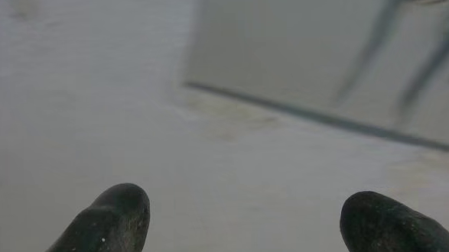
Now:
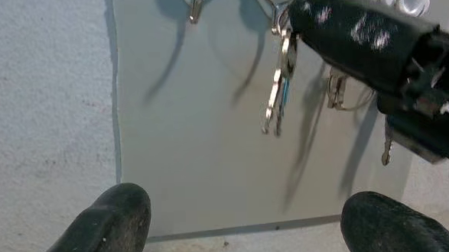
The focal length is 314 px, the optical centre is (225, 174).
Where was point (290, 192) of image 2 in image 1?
[340, 90]
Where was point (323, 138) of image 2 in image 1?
[390, 41]
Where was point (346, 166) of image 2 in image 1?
[408, 82]
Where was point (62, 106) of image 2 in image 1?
out of view
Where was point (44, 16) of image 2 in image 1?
out of view
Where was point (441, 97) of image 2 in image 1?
out of view
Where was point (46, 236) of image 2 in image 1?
[122, 62]
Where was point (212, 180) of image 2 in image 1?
[267, 53]
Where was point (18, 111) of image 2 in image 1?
out of view
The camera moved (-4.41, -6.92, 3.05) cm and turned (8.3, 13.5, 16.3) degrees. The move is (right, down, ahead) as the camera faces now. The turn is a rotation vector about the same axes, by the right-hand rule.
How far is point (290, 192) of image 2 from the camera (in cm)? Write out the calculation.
Match in image 1: (340, 90)
Lens distortion: small
Corrected for the turn = (340, 90) rotated by (-8.3, -13.5, -16.3) degrees = (241, 123)
Parallax in y = 123 − 192 = -69 px
Pixels from centre = 123 − 174 = -51 px
Depth = (focal length × move down − pixels from centre × move ahead) / parallax = (314 × (-6.92) − (-51) × 3.05) / (-69) = (-2172.88 − (-155.55)) / (-69) = -2017.33 / (-69) = 29.2 cm
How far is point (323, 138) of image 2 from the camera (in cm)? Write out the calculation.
Match in image 1: (390, 41)
Lens distortion: small
Corrected for the turn = (390, 41) rotated by (-8.3, -13.5, -16.3) degrees = (268, 73)
Parallax in y = 73 − 138 = -65 px
Pixels from centre = 73 − 174 = -101 px
Depth = (focal length × move down − pixels from centre × move ahead) / parallax = (314 × (-6.92) − (-101) × 3.05) / (-65) = (-2172.88 − (-308.05)) / (-65) = -1864.83 / (-65) = 28.7 cm
